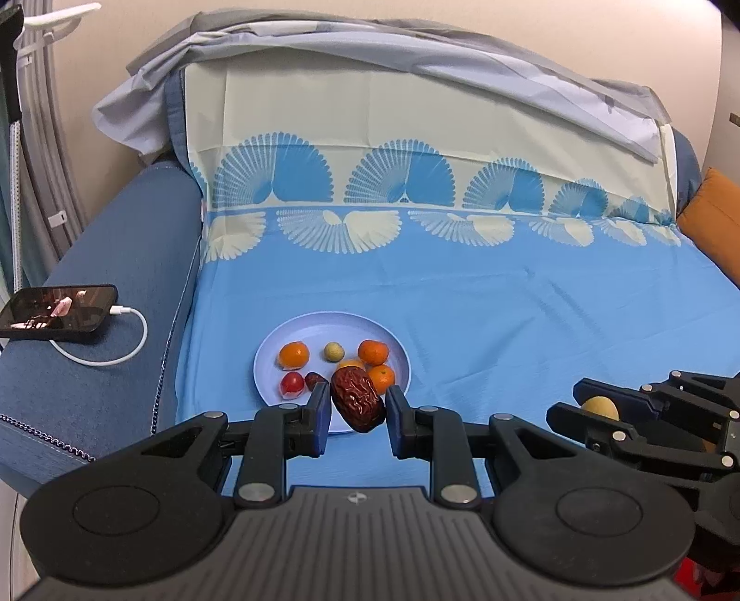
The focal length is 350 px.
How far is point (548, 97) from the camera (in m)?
0.684
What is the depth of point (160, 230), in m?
0.464
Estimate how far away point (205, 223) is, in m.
0.655
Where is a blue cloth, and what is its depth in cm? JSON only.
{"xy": [499, 328], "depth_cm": 52.8}
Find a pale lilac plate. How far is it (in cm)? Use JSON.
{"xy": [319, 328], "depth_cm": 49.4}
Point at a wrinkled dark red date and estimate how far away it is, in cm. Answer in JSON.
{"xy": [358, 403], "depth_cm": 13.5}
